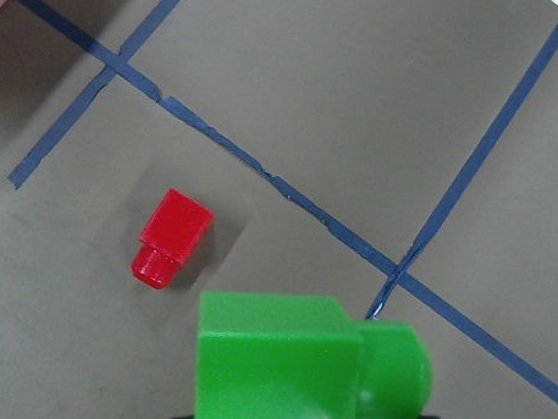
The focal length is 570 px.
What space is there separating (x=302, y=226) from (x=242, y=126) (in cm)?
7.9

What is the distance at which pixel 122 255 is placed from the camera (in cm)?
36.3

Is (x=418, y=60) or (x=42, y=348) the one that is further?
(x=418, y=60)

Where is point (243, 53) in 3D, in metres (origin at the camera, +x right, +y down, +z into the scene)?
(-0.025, -0.108, 0.400)

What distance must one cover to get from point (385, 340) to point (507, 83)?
33.7 cm

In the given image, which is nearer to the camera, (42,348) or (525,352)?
(42,348)

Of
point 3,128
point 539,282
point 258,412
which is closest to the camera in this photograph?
point 258,412

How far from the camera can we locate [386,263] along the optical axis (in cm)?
38.5

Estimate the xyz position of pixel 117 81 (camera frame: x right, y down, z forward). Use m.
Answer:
(-0.108, -0.086, 0.385)

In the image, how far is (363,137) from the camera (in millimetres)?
399

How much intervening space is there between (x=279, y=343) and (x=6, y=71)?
13.14 inches

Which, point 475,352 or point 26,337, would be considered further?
point 475,352

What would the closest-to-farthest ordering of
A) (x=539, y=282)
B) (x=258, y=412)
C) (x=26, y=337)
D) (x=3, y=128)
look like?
(x=258, y=412) < (x=26, y=337) < (x=3, y=128) < (x=539, y=282)

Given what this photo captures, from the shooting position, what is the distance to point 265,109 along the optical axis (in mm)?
394

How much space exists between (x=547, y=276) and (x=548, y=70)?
0.499 feet

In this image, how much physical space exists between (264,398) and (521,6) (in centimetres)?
40.9

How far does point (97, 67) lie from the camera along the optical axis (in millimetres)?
384

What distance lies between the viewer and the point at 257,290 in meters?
0.37

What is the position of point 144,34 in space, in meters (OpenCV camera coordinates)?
(-0.092, -0.119, 0.393)

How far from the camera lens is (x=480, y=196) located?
0.40 meters

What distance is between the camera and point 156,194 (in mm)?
373

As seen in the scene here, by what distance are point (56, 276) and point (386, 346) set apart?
275 millimetres

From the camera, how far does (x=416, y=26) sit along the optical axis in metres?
0.42
